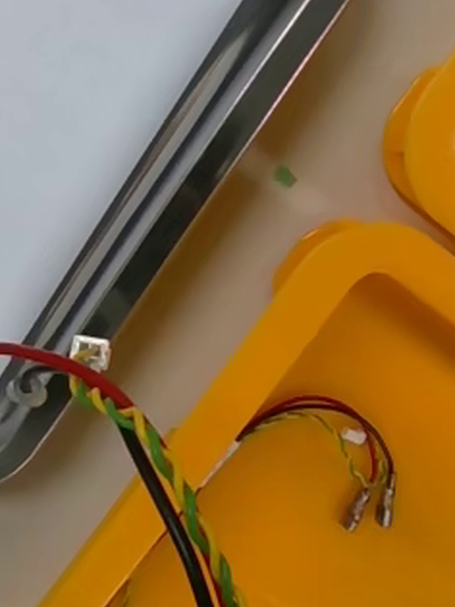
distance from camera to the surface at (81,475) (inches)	11.9
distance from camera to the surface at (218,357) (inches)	11.6
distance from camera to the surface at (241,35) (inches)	10.3
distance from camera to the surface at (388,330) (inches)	11.3
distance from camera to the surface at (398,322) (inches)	11.3
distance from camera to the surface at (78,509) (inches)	12.0
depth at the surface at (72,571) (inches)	9.5
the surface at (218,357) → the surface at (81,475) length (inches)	2.9
